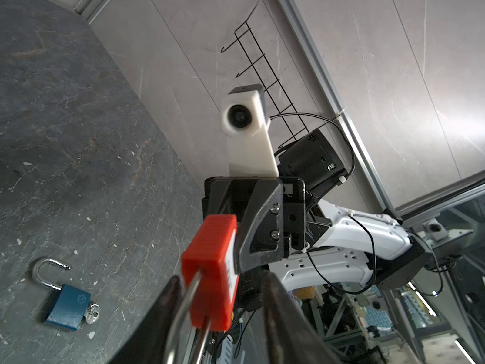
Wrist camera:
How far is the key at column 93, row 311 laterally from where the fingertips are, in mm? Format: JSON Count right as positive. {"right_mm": -167}
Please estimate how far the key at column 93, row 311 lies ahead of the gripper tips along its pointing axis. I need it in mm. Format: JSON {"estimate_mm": 100}
